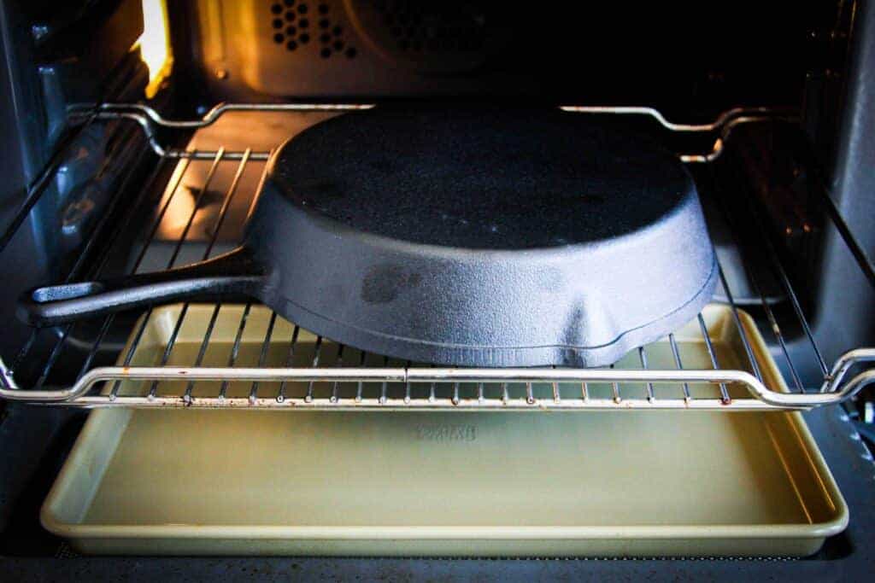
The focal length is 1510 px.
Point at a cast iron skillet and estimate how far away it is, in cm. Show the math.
Position in the image: (456, 240)
Edges: (26, 297), (702, 229)
Apparent size = √((702 - 26)² + (297 - 229)²) = 679 px
Actual size ≈ 39.7 cm
Depth = focal length · actual size / apparent size = 1510 · 39.7 / 679 = 88.3 cm
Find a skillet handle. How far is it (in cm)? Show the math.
Position in the image: (143, 289)
Edges: (17, 311), (264, 270)
Apparent size = √((264 - 17)² + (311 - 270)²) = 250 px
Actual size ≈ 14.2 cm
Depth = focal length · actual size / apparent size = 1510 · 14.2 / 250 = 85.8 cm
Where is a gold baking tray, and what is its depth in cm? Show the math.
Position in the image: (439, 470)
Edges: (66, 464), (831, 476)
Apparent size = √((831 - 66)² + (476 - 464)²) = 765 px
Actual size ≈ 47.0 cm
Depth = focal length · actual size / apparent size = 1510 · 47.0 / 765 = 92.8 cm
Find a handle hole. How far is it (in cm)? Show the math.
Position in the image: (66, 292)
Edges: (31, 297), (102, 287)
Apparent size = √((102 - 31)² + (297 - 287)²) = 72 px
Actual size ≈ 4.0 cm
Depth = focal length · actual size / apparent size = 1510 · 4.0 / 72 = 83.9 cm
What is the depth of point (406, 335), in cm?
85.3
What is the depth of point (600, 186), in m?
0.928
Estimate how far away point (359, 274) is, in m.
0.858
